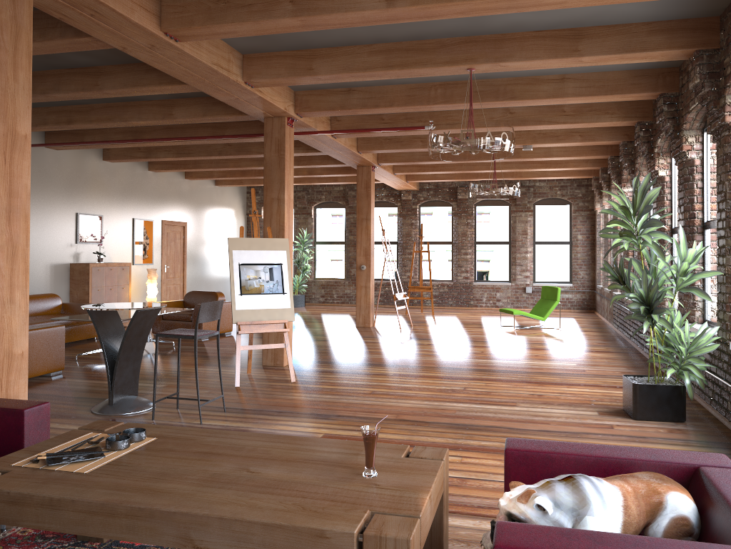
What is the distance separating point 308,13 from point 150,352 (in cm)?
588

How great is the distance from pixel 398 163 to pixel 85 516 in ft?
33.9

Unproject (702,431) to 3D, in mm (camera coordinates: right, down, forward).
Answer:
(2667, 1470, 5001)

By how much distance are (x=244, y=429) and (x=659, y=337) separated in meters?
3.63

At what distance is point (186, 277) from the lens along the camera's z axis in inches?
582

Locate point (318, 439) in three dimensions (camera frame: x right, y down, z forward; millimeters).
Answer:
(-213, 871, 2844)

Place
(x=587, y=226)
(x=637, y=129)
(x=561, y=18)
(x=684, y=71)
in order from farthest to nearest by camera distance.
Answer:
1. (x=587, y=226)
2. (x=637, y=129)
3. (x=684, y=71)
4. (x=561, y=18)

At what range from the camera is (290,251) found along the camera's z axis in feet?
26.1

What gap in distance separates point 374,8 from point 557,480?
3.48 meters

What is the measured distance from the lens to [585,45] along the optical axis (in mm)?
5549

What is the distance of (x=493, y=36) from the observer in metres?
5.75

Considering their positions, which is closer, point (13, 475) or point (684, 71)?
point (13, 475)

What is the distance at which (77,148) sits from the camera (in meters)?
10.5

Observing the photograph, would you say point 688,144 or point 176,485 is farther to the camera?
point 688,144

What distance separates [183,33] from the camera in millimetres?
4999

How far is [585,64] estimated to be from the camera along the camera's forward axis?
577cm

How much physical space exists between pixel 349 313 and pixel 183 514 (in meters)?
12.9

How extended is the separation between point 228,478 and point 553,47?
4726 mm

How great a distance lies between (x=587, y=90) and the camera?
694 cm

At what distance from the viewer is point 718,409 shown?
545 centimetres

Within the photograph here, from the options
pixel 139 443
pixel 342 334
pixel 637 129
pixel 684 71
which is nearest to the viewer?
pixel 139 443

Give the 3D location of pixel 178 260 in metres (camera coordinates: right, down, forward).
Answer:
(-4.28, 0.35, 14.46)

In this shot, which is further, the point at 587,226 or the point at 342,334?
the point at 587,226
